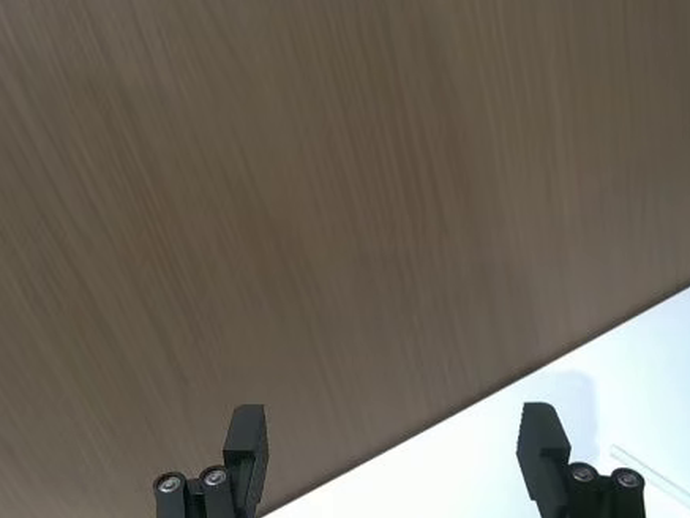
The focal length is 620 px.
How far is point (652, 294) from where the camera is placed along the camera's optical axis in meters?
0.558

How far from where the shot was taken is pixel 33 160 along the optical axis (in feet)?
1.112

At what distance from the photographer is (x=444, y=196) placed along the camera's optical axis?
0.444 m

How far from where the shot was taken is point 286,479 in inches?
17.77

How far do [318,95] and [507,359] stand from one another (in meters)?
0.265

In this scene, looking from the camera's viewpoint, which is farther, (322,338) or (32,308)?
(322,338)

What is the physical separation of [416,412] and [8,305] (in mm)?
293

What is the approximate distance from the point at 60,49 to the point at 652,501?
422 mm

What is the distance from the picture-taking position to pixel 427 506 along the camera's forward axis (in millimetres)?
412

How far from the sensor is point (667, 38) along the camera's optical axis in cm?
48.6

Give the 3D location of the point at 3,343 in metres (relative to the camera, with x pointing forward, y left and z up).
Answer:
(0.356, 0.193, -0.048)

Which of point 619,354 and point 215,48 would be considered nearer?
point 215,48

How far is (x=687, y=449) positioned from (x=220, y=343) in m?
0.316

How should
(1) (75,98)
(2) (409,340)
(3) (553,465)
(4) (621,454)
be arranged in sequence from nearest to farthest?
(3) (553,465) → (1) (75,98) → (4) (621,454) → (2) (409,340)

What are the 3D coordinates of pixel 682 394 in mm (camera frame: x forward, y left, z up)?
(440, -249, -99)

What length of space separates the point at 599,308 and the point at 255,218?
1.053 ft

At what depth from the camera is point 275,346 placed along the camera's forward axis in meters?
0.421

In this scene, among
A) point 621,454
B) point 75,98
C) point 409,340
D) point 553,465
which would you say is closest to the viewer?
point 553,465

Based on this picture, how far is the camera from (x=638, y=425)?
42.3 cm

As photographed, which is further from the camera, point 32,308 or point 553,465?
point 32,308

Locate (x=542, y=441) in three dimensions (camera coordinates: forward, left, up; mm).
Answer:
(160, -52, -48)

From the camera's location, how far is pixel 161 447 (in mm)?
408

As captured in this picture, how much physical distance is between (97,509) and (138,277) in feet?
0.523
